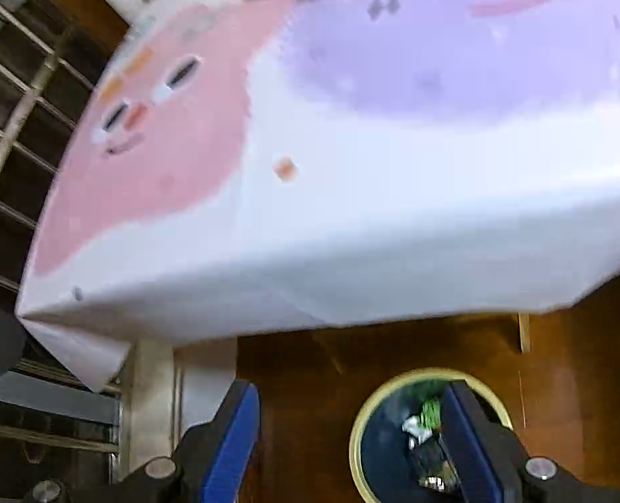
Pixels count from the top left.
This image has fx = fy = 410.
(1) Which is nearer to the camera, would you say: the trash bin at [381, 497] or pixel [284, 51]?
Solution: pixel [284, 51]
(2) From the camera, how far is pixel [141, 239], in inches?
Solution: ~11.6 in
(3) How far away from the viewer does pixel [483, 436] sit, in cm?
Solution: ~8.2 cm
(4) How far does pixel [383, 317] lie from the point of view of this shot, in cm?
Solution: ~29.7 cm
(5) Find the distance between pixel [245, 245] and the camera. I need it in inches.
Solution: ~9.4 in
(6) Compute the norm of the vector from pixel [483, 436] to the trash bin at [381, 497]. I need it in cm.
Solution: ~55.7 cm
